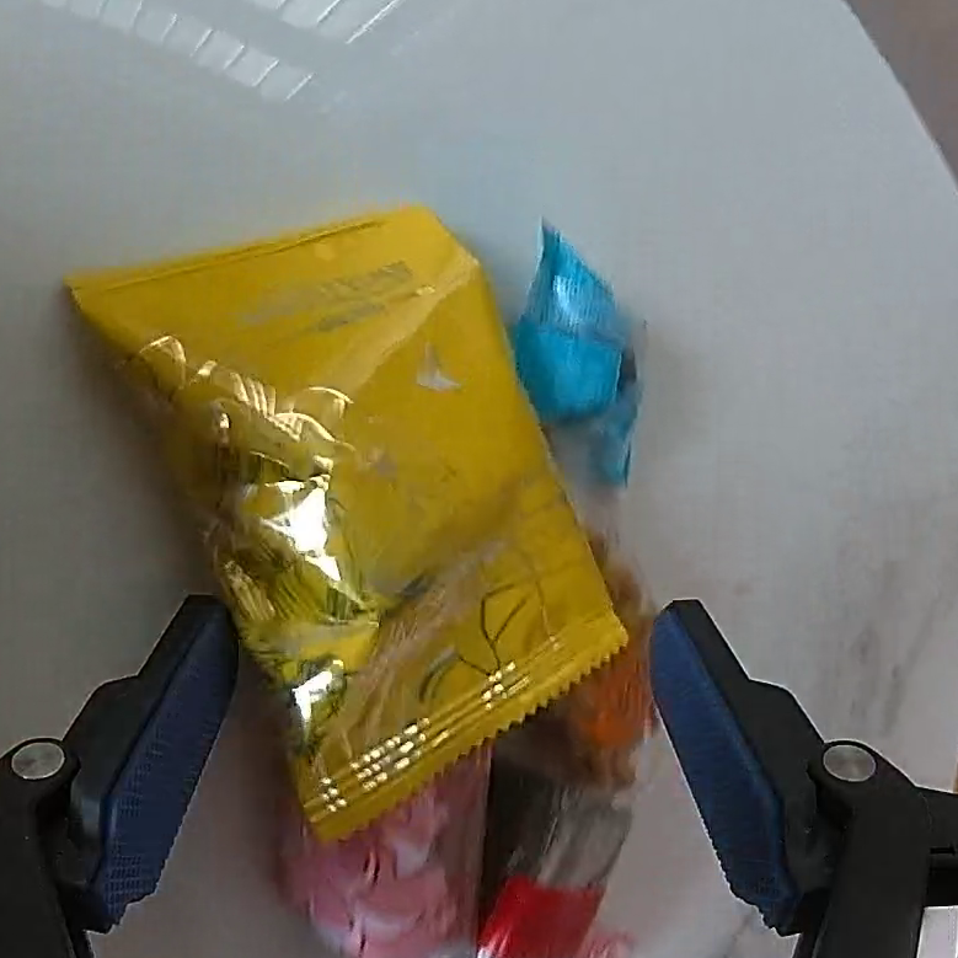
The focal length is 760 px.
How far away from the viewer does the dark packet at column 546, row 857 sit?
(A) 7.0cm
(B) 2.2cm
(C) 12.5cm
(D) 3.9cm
(C)
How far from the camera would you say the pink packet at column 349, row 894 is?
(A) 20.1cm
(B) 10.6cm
(B)
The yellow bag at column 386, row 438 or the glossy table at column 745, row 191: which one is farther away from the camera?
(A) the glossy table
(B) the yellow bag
(A)
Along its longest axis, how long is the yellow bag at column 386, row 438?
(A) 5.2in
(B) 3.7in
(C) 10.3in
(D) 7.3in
(B)
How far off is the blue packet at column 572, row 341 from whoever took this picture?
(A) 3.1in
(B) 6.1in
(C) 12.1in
(B)
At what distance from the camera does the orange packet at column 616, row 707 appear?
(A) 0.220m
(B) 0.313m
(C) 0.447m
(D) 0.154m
(D)
